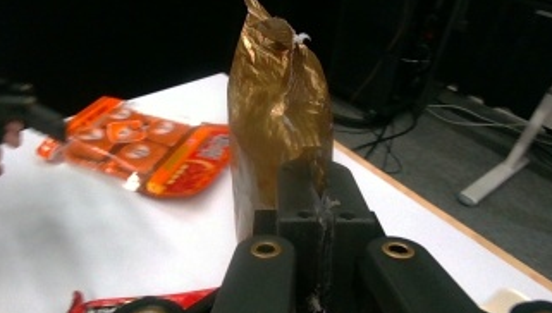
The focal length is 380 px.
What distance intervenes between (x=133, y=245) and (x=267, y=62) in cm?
38.0

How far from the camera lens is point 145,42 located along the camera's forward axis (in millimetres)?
1344

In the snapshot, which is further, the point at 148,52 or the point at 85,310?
the point at 148,52

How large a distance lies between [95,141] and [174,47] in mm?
994

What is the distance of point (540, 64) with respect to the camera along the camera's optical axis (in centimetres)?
185.2

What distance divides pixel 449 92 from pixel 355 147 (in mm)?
898

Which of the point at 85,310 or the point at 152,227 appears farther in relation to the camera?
the point at 152,227

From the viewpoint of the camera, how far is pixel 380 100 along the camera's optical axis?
5.758 feet

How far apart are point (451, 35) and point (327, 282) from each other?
1.65m

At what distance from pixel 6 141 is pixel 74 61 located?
38.43 inches

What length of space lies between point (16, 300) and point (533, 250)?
154.5 cm

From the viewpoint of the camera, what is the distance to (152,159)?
1.717 ft

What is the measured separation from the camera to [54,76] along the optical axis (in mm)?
1170

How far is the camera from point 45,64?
1135 mm

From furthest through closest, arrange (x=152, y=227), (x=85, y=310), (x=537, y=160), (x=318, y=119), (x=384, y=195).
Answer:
(x=537, y=160), (x=384, y=195), (x=152, y=227), (x=85, y=310), (x=318, y=119)

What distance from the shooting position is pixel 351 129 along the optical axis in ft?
6.10

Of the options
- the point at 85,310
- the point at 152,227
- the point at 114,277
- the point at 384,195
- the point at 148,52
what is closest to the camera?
the point at 85,310

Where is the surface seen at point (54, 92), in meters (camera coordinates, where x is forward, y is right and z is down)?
(1.193, -0.710, -0.206)

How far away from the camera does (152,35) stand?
135.1 centimetres

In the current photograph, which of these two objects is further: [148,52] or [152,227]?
[148,52]

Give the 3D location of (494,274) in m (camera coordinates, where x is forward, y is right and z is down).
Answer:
(0.439, 0.260, 0.140)

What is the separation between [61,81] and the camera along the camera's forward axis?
1.19 metres

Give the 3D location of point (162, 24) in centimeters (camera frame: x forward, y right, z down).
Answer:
(136.2, -40.9, -47.3)
